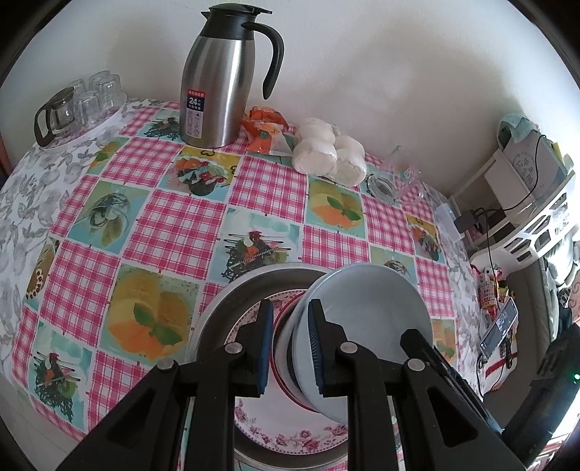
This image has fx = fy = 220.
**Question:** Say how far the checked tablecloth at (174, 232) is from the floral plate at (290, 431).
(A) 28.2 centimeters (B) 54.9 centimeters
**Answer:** (A) 28.2 centimeters

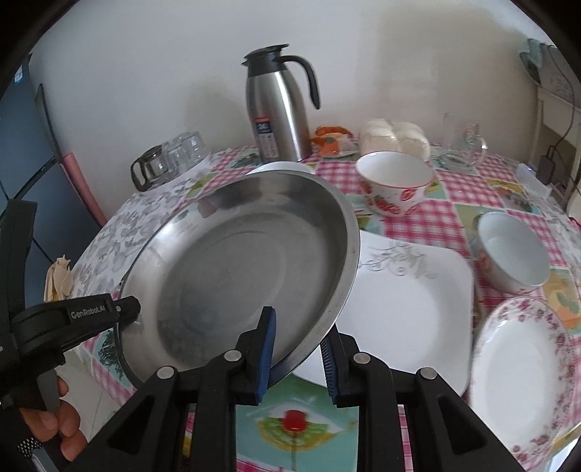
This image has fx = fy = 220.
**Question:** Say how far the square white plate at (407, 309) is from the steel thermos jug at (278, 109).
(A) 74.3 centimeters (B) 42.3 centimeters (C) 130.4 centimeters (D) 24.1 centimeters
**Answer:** (B) 42.3 centimeters

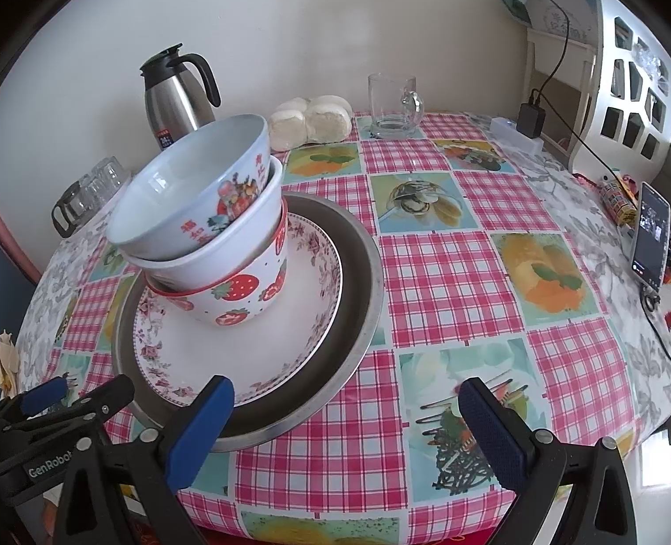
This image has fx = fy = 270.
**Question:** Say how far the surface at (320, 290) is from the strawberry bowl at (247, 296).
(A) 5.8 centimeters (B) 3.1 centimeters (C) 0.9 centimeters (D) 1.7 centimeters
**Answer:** (A) 5.8 centimeters

